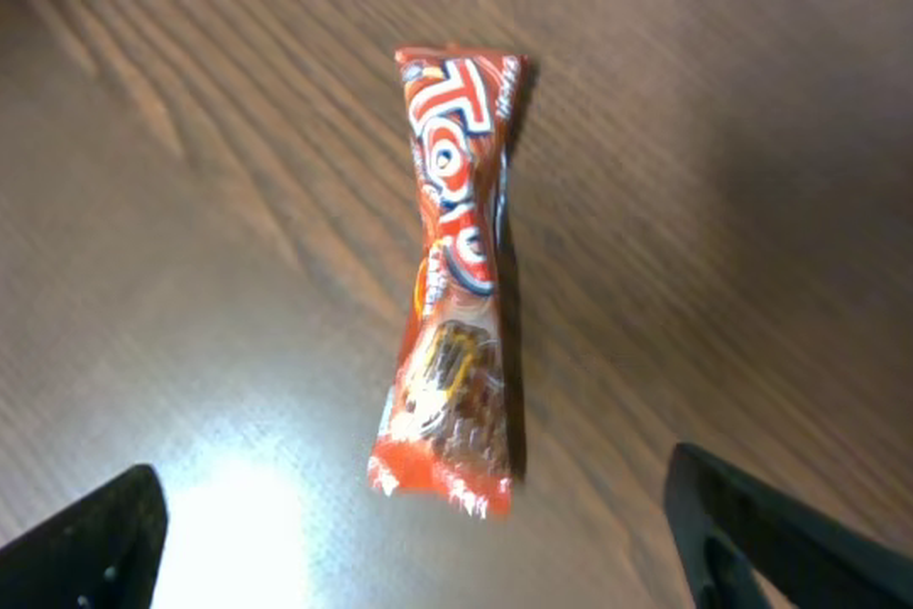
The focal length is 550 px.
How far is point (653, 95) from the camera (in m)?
0.226
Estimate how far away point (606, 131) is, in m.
0.226
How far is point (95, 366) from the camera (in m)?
0.235
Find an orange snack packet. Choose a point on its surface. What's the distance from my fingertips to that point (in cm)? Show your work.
Where the fingertips would meet: at (399, 504), depth ≈ 9.5 cm
Orange snack packet: at (442, 440), depth ≈ 19.5 cm
Ahead = object depth − fingertip depth = 19.5 − 9.5 = 10.0 cm
Right of the fingertips ≈ 1.5 cm
Down from the fingertips ≈ 1.4 cm
Distance = √(ahead² + right² + down²) = √(10.0² + 1.5² + 1.4²) = 10.2 cm
